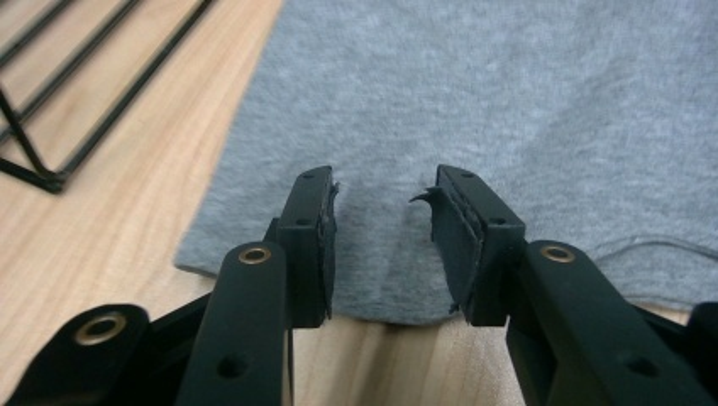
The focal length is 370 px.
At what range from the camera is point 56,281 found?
0.367ft

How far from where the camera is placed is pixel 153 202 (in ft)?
0.400

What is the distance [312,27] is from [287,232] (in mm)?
104

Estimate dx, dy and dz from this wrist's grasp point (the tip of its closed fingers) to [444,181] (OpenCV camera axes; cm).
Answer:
(1.2, -1.2, -1.6)

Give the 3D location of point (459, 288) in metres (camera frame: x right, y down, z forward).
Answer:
(0.023, 0.019, 0.082)

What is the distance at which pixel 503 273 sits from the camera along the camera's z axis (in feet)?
0.244

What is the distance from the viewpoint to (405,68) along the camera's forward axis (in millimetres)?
140

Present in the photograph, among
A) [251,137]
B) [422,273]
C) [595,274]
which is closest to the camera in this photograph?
[595,274]

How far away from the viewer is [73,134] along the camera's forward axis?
0.442ft

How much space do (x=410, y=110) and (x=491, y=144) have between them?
31 mm

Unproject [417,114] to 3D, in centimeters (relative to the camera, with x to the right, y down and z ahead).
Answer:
(2.1, -3.1, 13.1)

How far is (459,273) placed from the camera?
8.2cm

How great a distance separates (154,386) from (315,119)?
0.093 metres

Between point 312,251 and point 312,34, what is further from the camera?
point 312,34

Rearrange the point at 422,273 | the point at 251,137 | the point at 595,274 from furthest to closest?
1. the point at 251,137
2. the point at 422,273
3. the point at 595,274

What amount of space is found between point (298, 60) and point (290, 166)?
4.7 cm

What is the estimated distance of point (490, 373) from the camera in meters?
0.099

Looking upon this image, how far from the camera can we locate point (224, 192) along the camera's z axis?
0.392 feet

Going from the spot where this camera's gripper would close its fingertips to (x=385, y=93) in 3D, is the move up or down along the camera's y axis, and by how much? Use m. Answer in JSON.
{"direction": "up", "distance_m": 0.047}

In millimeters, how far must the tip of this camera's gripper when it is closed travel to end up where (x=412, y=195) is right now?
11

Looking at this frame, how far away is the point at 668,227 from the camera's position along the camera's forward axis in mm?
107

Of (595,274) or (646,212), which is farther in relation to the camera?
(646,212)

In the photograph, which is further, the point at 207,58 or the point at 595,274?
the point at 207,58

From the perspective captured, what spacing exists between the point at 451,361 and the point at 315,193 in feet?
0.197

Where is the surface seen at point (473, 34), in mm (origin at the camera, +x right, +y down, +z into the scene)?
(48, -69, 150)

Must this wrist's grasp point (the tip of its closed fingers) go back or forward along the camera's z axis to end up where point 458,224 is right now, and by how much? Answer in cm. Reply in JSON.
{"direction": "back", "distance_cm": 2.8}

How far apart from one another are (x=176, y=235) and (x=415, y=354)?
8.2 centimetres
